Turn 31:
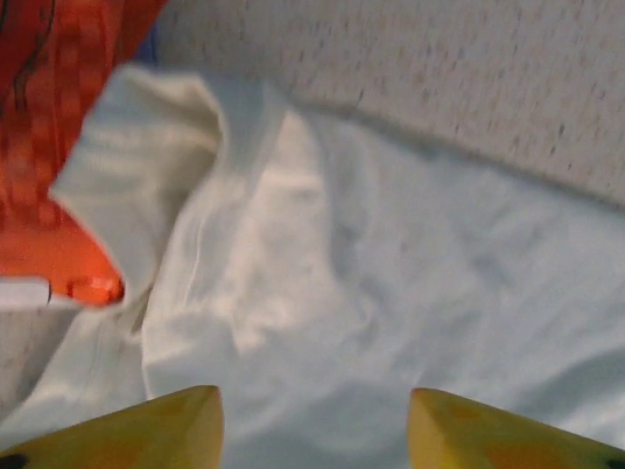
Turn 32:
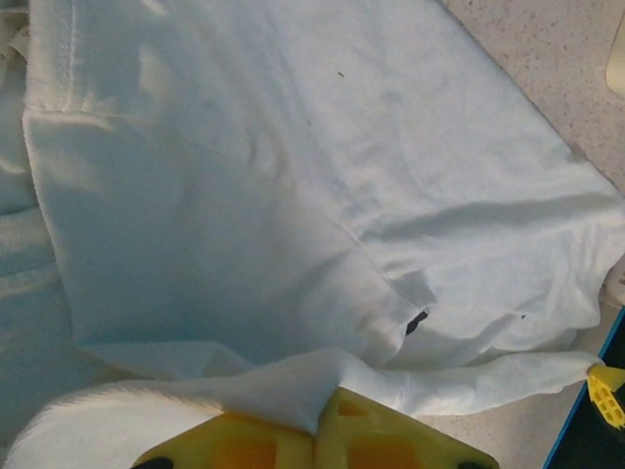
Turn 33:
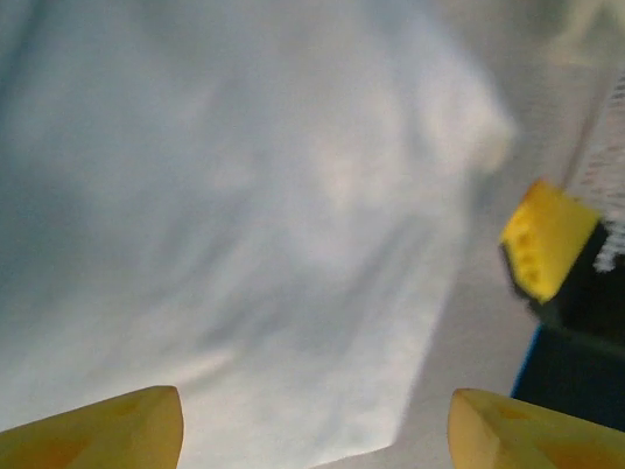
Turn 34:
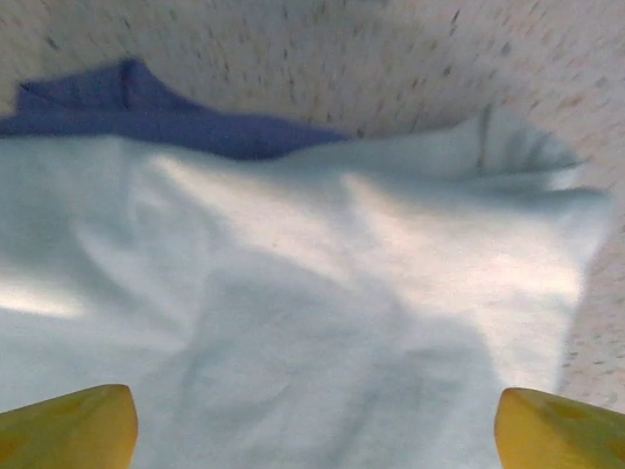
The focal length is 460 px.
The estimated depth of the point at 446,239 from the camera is 135 mm.
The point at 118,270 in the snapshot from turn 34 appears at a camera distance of 140 mm.
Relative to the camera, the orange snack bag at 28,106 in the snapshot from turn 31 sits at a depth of 134 mm.
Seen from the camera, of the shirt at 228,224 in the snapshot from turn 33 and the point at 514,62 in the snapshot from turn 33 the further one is the point at 514,62 in the snapshot from turn 33.
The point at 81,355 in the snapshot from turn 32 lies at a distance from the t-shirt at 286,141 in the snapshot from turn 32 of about 122 mm.
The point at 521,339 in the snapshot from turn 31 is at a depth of 242 mm.
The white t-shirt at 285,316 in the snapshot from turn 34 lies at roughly 145 mm from the camera.
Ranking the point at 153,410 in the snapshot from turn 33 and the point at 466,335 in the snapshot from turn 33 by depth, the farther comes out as the point at 466,335 in the snapshot from turn 33.
